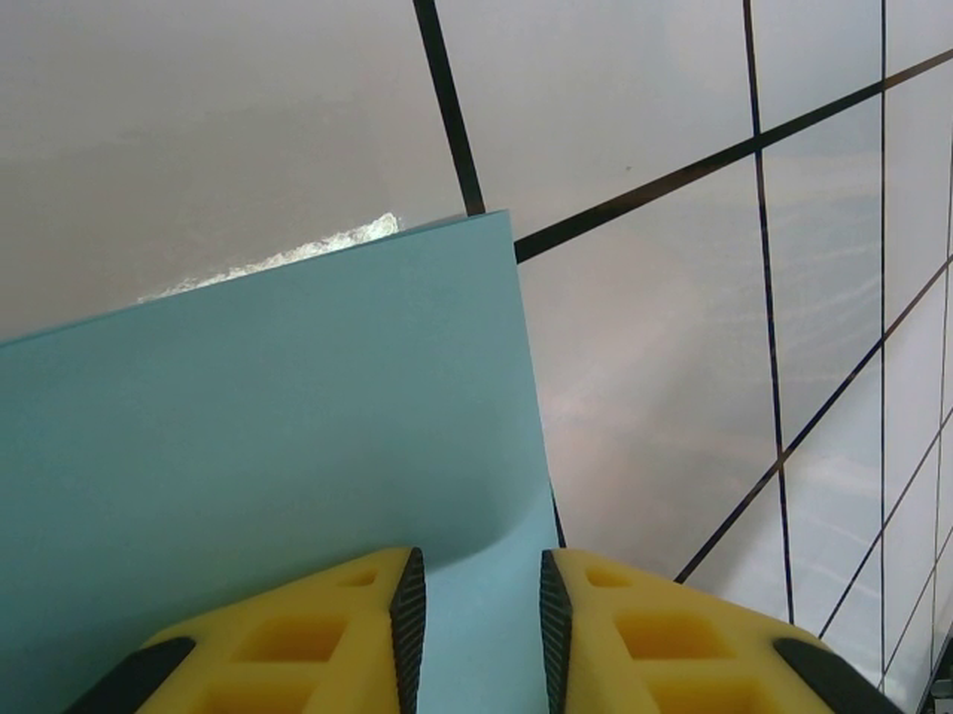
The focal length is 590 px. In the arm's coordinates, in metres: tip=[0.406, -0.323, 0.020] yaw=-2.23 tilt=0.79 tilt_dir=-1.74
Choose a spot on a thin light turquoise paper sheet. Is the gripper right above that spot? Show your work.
Thin light turquoise paper sheet: at (216, 442)
Where the gripper would land: (446, 555)
Offset right in the image ≈ -0.037 m
Offset up in the image ≈ 0.026 m
Image right, in the arm's axes = (cos(yaw), sin(yaw)) = (cos(-2.23), sin(-2.23)) = (-0.612, -0.790)
Image up, in the arm's axes = (-sin(yaw), cos(yaw)) = (0.790, -0.612)
Move = offset right · image right + offset up · image up = -0.037 · (-0.612, -0.790) + 0.026 · (0.790, -0.612) = (0.043, 0.013) m
Goal = tip + move = (0.406, -0.323) + (0.043, 0.013) = (0.449, -0.310) m
Length of the move = √(0.043² + 0.013²) = 0.045 m
Lined up (within 0.02 m)? 0.045 ≥ 0.02, so no
